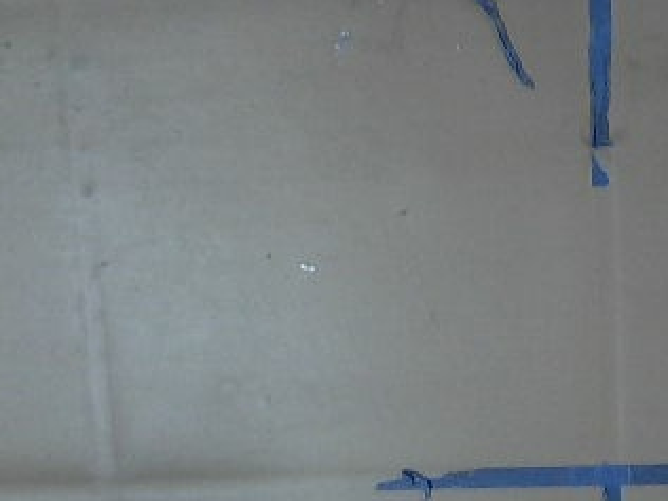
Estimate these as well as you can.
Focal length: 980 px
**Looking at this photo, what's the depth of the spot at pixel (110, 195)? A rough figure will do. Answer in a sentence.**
From the lens, the spot at pixel (110, 195) is about 19 inches away.

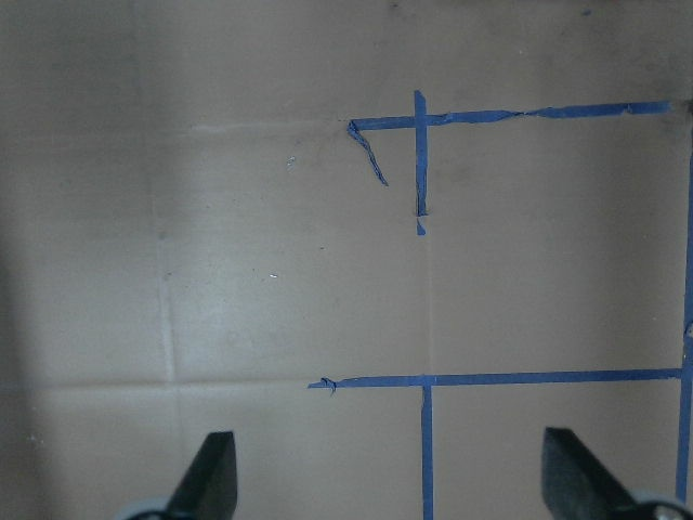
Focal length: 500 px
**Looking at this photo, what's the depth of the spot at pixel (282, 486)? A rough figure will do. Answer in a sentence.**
From the lens, the spot at pixel (282, 486) is about 20 inches away.

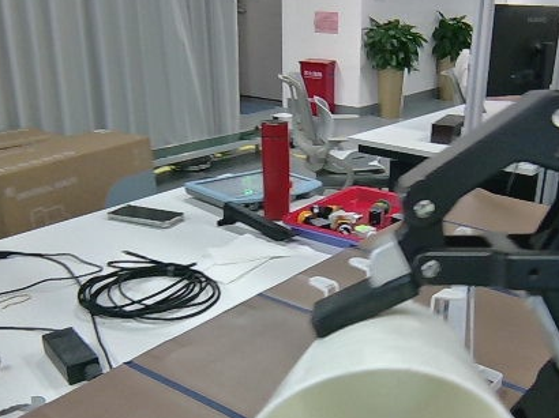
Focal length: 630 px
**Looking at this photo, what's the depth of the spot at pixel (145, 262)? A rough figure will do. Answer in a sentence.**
From the lens, the spot at pixel (145, 262) is about 48 inches away.

